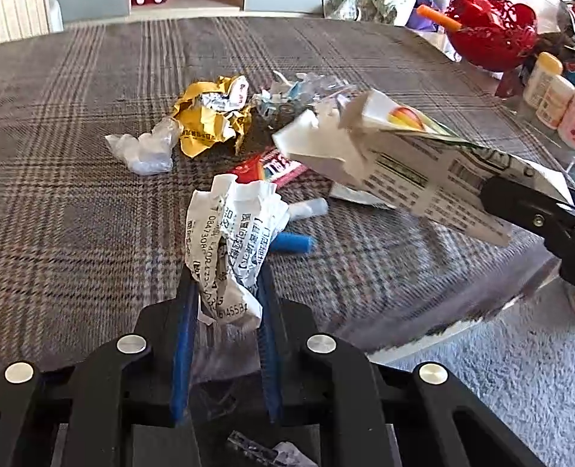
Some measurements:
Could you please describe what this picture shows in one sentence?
A black gripper holds a crumpled piece of packaging above a dark woven surface scattered with wrappers and other small items, with another dark gripper part and a crumpled item at the right.
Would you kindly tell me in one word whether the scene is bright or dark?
Bright
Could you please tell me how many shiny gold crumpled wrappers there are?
There is one shiny gold crumpled wrapper.
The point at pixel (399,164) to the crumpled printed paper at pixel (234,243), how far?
9.6 centimeters
